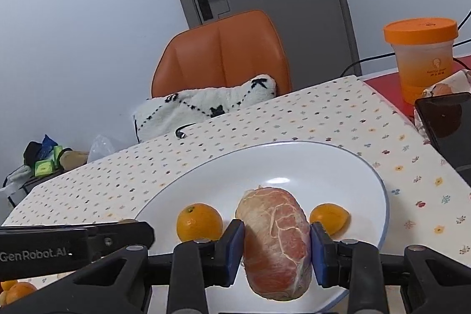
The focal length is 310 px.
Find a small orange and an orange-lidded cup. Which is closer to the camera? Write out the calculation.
Small orange: pixel (199, 220), depth ≈ 23.2 cm
Orange-lidded cup: pixel (421, 43), depth ≈ 33.2 cm
Compare the depths: 23.2 < 33.2
Closer to the camera: small orange
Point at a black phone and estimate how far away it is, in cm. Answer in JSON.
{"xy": [460, 130], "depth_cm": 27.3}
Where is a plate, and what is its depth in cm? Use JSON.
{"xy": [319, 173], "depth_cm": 26.5}
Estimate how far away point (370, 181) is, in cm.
21.8
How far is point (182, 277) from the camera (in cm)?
7.3
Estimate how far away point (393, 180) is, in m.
0.261
